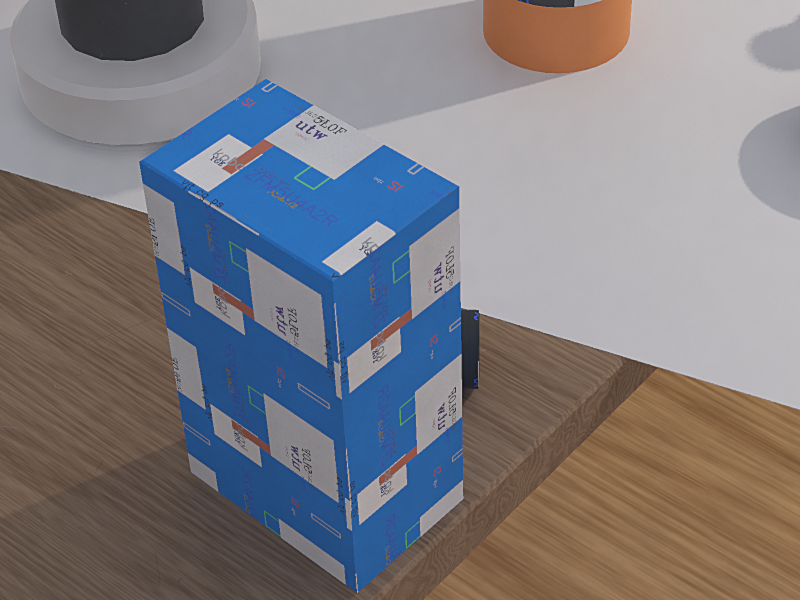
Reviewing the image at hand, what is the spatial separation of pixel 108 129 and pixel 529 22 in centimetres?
21.3

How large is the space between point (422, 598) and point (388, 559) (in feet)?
0.109

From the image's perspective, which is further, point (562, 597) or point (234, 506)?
point (562, 597)

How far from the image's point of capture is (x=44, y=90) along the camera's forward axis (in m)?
0.892

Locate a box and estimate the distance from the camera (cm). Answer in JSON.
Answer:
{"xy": [313, 326], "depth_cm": 61.5}

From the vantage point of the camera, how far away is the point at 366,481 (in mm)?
668

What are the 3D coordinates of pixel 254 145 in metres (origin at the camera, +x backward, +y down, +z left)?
(-0.640, -0.053, 0.050)

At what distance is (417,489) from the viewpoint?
0.701 meters

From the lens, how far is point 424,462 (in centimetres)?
69.5

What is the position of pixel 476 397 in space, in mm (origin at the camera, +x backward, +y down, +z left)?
(-775, 41, -32)

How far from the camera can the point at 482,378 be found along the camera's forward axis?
0.783 metres

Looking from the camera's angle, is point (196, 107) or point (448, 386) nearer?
point (448, 386)

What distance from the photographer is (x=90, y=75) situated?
34.91 inches

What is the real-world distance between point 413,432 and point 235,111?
0.133 metres

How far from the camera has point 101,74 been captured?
887 millimetres

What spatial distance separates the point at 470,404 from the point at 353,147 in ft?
0.563

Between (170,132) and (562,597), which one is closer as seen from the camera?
(170,132)

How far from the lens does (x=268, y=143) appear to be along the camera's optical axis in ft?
2.102
